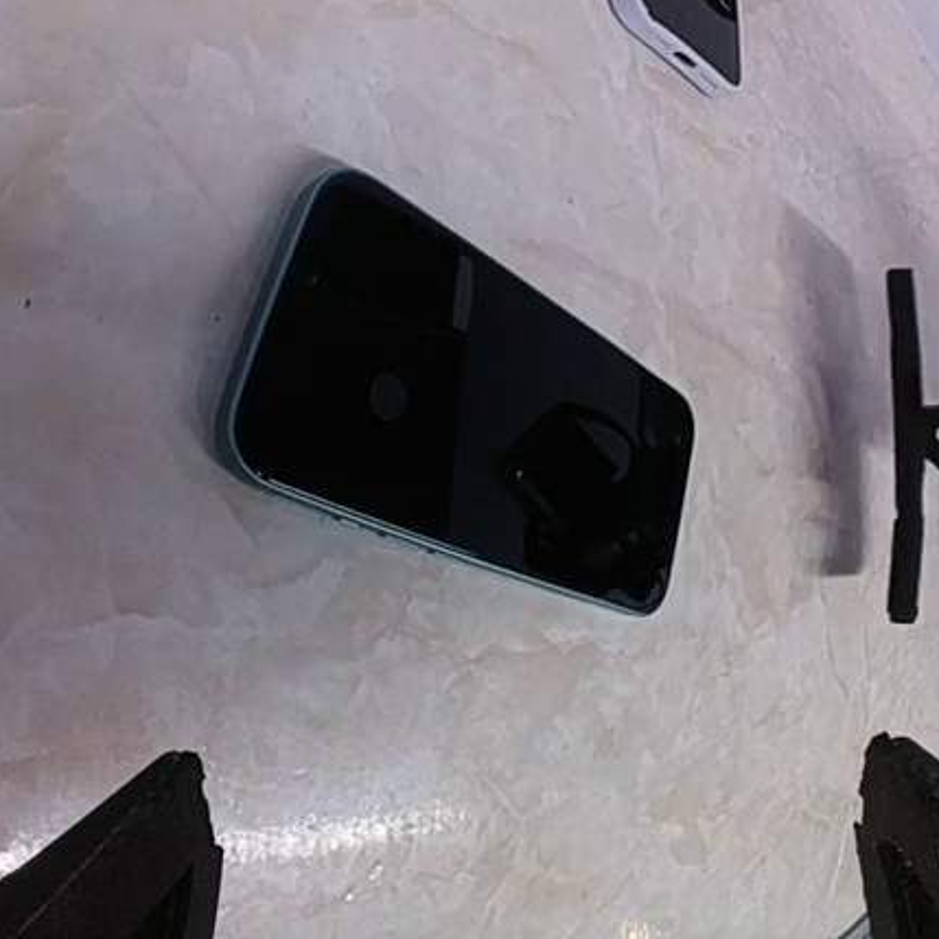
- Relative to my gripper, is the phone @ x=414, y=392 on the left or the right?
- left
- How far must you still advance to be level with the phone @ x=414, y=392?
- 91 mm
